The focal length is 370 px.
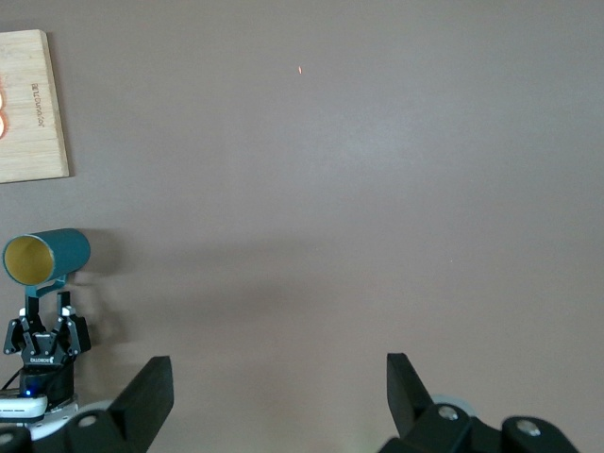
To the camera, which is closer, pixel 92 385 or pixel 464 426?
pixel 464 426

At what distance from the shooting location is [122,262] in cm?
64.7

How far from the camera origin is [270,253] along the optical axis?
2.096ft

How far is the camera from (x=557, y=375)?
652 millimetres

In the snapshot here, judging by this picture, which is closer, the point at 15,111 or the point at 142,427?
the point at 142,427

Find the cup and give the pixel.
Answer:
(46, 257)

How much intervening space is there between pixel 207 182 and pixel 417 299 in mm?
420

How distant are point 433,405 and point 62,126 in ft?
2.36

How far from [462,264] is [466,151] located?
194 millimetres

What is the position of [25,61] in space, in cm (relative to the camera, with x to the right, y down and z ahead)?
(-46.2, -27.5, 60.0)

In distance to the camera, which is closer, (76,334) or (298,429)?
(76,334)

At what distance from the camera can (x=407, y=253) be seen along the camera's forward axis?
63.3cm

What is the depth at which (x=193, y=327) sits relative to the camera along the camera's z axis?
0.66 meters

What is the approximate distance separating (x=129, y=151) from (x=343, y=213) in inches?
15.02

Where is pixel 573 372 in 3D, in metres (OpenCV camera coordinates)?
(0.484, 0.259, 0.650)

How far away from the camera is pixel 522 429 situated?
0.09m

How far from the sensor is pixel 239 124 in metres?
0.61

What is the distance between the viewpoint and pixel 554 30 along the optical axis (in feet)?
1.92
